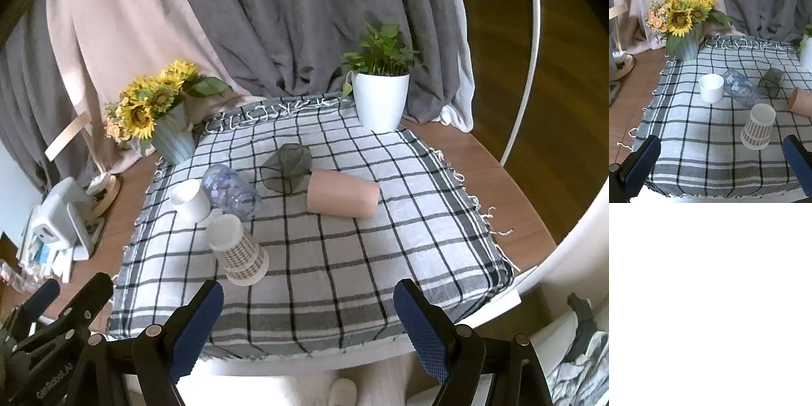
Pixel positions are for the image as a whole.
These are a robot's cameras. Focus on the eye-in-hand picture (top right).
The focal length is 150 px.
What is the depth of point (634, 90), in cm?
46.9
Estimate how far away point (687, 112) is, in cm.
40.0
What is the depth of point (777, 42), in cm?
68.5
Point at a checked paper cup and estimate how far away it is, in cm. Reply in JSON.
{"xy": [758, 127], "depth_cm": 28.0}
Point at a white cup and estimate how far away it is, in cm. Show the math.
Pixel: (711, 88)
Endpoints: (711, 74), (711, 104)
Size in the image = 104 - 74 = 30 px
Physical size ≈ 8.5 cm
Depth = focal length * physical size / size in the image = 150 * 8.5 / 30 = 42.5 cm
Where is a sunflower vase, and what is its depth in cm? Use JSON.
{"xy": [686, 45], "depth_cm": 54.4}
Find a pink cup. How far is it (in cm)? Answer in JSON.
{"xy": [807, 102], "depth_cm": 35.8}
